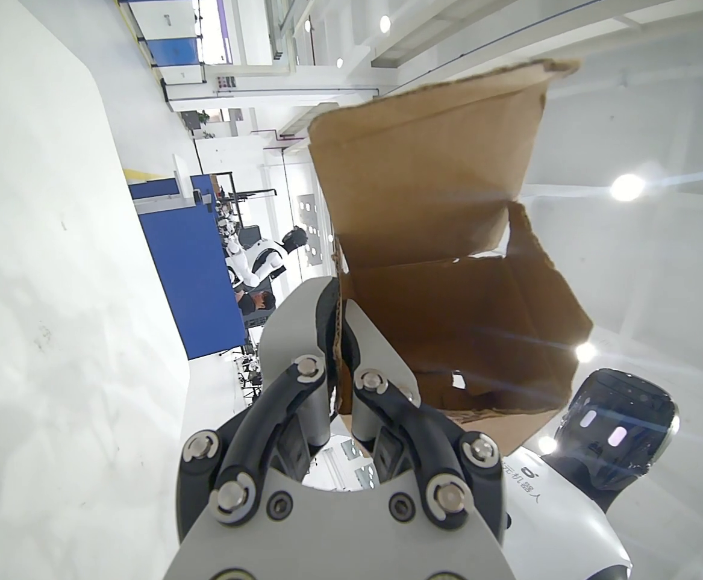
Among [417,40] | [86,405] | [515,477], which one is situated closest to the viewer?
[86,405]

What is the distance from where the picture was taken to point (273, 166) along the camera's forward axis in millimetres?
6877

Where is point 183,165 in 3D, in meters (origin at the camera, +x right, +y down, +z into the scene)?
(-1.217, -0.902, 2.047)

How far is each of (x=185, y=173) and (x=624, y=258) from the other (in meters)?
4.74

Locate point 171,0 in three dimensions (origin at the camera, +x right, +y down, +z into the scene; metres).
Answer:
(-2.299, -3.737, 3.463)

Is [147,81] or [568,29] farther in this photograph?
[147,81]

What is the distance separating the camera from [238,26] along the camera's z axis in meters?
5.45

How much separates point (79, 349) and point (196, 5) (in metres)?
5.50

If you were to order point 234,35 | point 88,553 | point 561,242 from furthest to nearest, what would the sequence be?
point 234,35 → point 561,242 → point 88,553

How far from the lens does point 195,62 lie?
192.28 inches

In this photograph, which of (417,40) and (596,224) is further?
(417,40)

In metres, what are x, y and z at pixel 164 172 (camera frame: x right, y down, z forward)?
(-2.767, -1.750, 4.160)

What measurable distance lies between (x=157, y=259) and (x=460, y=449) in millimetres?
1167

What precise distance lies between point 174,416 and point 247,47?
24.555 ft

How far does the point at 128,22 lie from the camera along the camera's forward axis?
3.48 metres

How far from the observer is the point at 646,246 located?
10.597 ft

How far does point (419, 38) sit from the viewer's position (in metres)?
4.56

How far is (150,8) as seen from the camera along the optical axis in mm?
3471

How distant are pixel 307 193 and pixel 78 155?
7158mm

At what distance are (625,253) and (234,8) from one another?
25.010ft

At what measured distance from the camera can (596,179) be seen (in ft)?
11.63

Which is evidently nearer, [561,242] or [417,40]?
[561,242]

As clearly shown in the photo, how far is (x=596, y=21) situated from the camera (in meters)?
2.64
